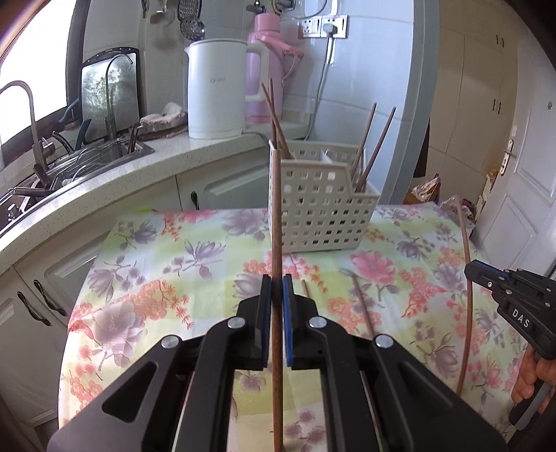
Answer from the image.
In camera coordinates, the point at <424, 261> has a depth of 324 millimeters.
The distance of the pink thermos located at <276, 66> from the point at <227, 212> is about 496 millimeters.
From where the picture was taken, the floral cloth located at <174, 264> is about 288 millimeters away.
